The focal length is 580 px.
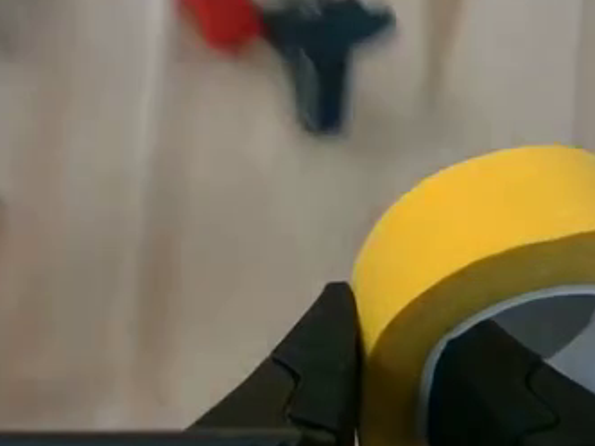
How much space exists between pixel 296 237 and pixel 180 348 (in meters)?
0.058

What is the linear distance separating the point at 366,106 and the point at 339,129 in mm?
30

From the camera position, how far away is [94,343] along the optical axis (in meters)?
0.203

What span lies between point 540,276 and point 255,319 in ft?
0.507

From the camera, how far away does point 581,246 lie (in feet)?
0.232

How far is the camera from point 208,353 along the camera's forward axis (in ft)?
0.699

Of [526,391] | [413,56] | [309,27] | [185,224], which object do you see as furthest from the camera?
[413,56]

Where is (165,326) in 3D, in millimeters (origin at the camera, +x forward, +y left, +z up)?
(209, 46, -37)

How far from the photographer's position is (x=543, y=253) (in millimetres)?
71

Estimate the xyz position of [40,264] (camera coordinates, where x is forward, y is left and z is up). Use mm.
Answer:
(198, 86, -14)

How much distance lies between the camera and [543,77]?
0.253m

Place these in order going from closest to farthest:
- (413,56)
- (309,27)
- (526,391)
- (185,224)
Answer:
(526,391) < (309,27) < (185,224) < (413,56)

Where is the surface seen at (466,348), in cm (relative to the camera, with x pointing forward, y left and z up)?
(7.7, -2.3, -1.7)

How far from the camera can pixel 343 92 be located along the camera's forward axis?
0.644 ft

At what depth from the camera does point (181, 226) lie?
0.211 metres

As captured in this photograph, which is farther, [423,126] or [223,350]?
[423,126]

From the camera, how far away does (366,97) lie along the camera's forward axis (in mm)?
230

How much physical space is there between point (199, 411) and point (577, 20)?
235 mm

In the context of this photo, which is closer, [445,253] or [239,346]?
[445,253]

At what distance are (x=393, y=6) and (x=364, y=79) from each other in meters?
0.034

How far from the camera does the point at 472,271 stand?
2.85 inches

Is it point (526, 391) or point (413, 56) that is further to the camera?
point (413, 56)

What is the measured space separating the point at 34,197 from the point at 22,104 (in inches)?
1.23
